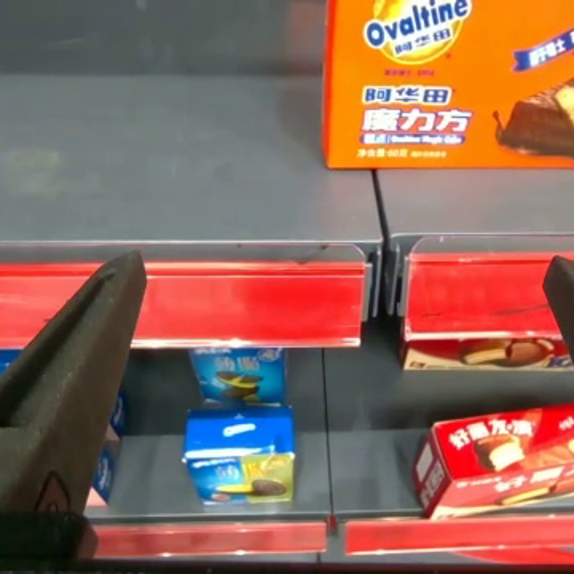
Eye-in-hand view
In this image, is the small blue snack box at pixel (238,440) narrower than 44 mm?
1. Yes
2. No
2
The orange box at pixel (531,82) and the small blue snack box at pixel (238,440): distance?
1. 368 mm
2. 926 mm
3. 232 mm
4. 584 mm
1
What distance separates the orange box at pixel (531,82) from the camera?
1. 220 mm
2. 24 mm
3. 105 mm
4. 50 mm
1
